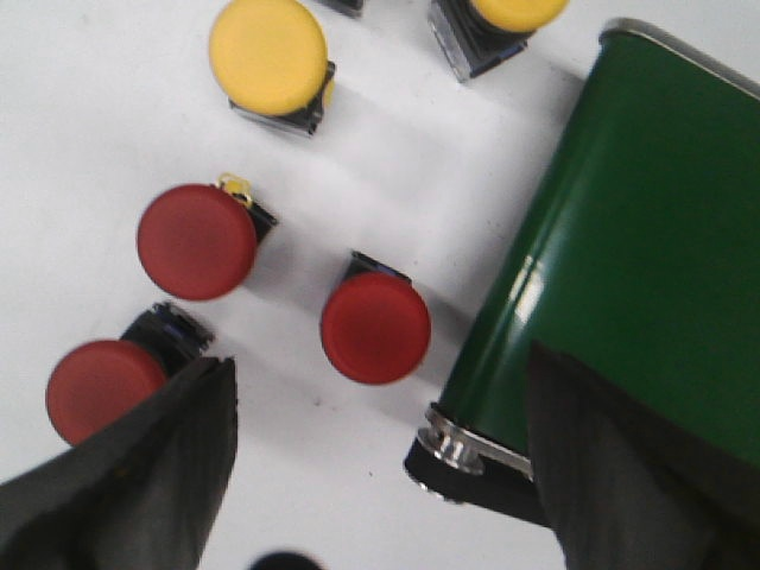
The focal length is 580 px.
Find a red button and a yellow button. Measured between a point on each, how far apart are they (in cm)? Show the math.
Red button: pixel (196, 236), depth ≈ 19.3 cm
Yellow button: pixel (267, 46), depth ≈ 19.0 cm
Offset across the image ≈ 6.6 cm
Depth offset = 19.3 − 19.0 = 0.3 cm
Straight-line distance = √(offset across the image² + depth offset²) = √(6.6² + 0.3²) = 6.6 cm
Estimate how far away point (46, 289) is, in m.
0.261
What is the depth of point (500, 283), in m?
0.215
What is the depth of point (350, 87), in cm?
26.7
